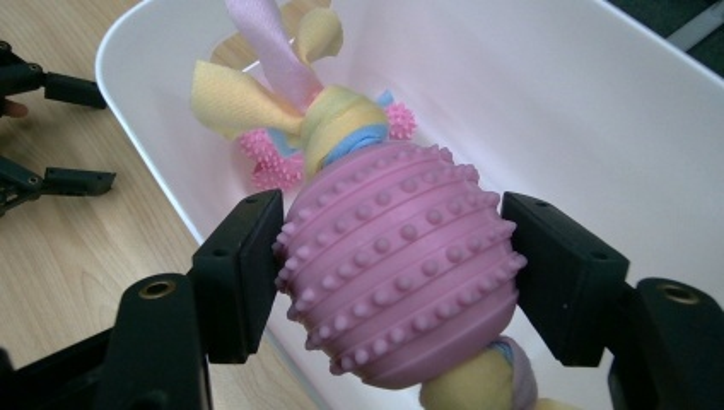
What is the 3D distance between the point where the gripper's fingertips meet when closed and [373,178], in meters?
0.037

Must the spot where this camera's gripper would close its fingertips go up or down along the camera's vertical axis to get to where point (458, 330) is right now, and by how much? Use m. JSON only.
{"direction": "down", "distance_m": 0.018}

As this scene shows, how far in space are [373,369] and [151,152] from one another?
4.54 inches

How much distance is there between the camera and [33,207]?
0.911 feet

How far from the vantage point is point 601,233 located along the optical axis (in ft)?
0.736

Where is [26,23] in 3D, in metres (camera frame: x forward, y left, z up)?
(0.337, 0.305, 0.166)

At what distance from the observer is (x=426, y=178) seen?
78 millimetres

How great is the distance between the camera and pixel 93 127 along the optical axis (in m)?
0.303

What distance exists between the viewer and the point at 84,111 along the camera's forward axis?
1.009 feet

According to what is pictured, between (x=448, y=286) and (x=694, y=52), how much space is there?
5.362ft

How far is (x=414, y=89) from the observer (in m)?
0.285

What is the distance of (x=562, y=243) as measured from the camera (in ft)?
0.244

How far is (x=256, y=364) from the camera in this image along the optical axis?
24.0cm

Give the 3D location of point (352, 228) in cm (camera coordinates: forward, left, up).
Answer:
(7.5, 0.2, -0.5)

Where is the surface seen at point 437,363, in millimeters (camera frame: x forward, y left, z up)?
(72, -15, -31)

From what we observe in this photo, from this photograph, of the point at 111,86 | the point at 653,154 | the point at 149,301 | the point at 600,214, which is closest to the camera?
the point at 149,301

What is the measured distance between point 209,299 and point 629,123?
197 mm

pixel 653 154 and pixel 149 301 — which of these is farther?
pixel 653 154

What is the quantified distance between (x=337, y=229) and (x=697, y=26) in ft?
5.447

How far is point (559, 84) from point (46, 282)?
351mm

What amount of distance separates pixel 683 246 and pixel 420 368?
184mm

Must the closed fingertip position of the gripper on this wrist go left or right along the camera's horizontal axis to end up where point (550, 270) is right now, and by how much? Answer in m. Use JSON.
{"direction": "right", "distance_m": 0.031}

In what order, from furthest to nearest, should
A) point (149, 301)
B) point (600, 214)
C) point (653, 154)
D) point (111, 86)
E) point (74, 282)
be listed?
point (74, 282) > point (600, 214) > point (653, 154) > point (111, 86) > point (149, 301)

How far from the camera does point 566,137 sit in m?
0.208

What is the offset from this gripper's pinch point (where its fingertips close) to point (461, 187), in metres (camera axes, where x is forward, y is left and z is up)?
(-0.032, -0.013, 0.010)

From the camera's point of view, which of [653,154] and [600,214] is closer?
[653,154]
